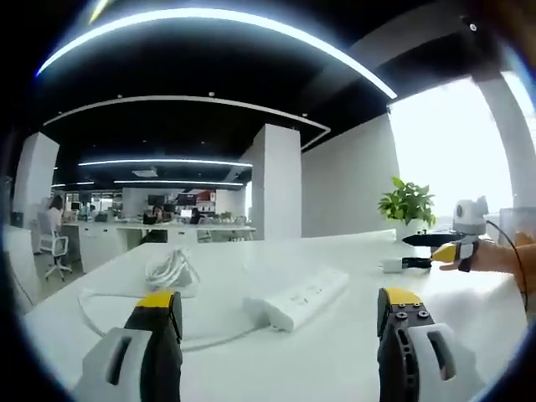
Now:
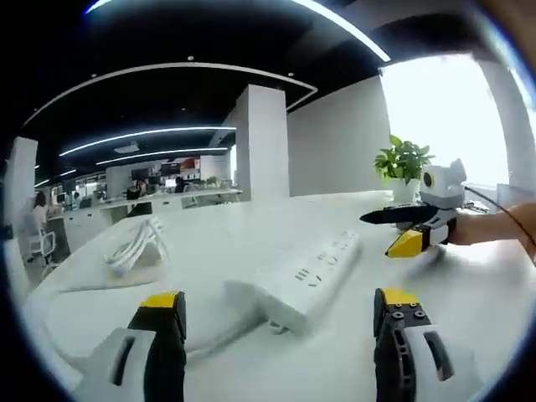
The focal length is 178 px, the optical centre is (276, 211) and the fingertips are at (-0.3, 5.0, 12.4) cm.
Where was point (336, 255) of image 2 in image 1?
[322, 288]
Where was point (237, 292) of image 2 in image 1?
[251, 306]
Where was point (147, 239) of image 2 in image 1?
[181, 266]
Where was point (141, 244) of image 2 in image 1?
[177, 270]
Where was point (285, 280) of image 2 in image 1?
[283, 299]
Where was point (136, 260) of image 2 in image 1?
[172, 282]
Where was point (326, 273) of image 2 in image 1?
[312, 298]
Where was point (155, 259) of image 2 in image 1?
[187, 282]
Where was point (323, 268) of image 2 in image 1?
[311, 295]
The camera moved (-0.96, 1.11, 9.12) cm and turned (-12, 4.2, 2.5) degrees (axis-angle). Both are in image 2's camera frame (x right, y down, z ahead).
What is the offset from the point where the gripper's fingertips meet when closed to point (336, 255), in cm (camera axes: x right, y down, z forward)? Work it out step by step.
Match in image 1: (322, 288)
Lens distortion: too large to triangulate
Depth ≈ 18.3 cm
Right of the camera ≈ 6.6 cm
Down from the camera ≈ 4.9 cm
Offset = (right, down, depth) - fingertips = (6.6, 4.9, 18.3) - (-0.3, 5.0, 12.4) = (6.9, -0.1, 5.9) cm
Is that point where the fingertips would close? no
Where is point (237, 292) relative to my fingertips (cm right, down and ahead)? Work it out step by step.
Match in image 1: (251, 306)
Lens distortion: too large to triangulate
Depth ≈ 15.6 cm
Right of the camera ≈ -3.8 cm
Down from the camera ≈ 7.9 cm
Offset = (right, down, depth) - fingertips = (-3.8, 7.9, 15.6) - (-0.3, 5.0, 12.4) = (-3.5, 2.9, 3.2) cm
Is that point where the fingertips would close? no
